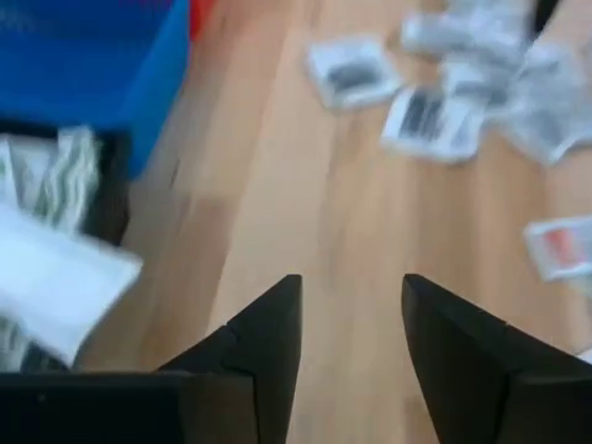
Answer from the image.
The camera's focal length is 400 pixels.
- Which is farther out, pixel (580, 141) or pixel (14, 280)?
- pixel (580, 141)
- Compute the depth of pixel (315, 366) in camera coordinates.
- 17.6 centimeters
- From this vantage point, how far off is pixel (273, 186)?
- 22.0 centimeters
